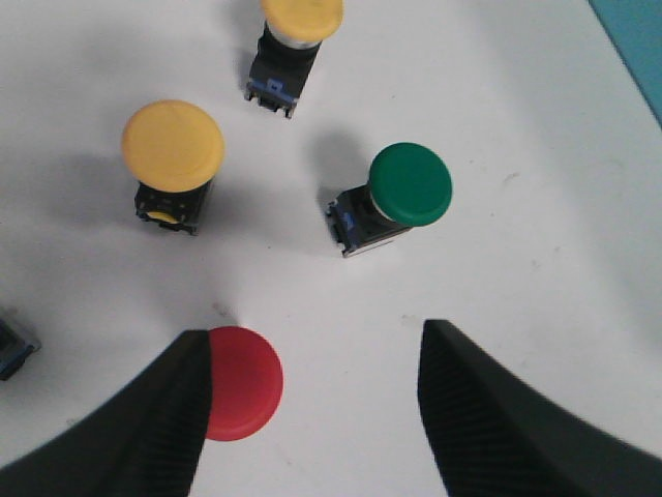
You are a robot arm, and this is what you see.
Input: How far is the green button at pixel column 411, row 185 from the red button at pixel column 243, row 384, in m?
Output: 0.108 m.
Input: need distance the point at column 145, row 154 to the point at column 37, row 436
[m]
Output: 0.142 m.
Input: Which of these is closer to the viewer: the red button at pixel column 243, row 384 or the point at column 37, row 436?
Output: The red button at pixel column 243, row 384.
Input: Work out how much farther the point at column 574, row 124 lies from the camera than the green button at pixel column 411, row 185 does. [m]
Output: 0.131 m.
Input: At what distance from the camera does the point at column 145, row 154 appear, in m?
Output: 0.202 m.
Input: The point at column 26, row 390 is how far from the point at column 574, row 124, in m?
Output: 0.361 m.
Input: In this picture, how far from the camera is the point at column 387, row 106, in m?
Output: 0.322 m.
